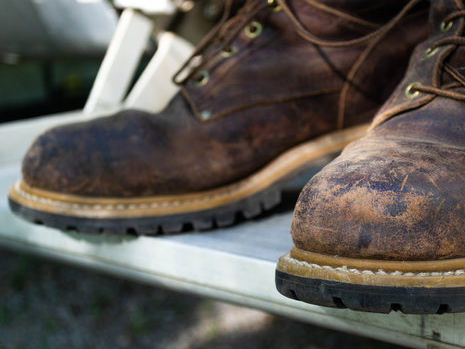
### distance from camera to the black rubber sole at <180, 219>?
0.521 metres

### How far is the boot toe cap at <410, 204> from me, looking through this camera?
0.403 metres

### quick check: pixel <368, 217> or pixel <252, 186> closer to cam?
Pixel <368, 217>

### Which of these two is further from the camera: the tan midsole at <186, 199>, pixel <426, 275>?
The tan midsole at <186, 199>

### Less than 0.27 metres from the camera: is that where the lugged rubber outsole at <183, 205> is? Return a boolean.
False

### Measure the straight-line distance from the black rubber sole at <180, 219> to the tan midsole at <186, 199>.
0.012 metres

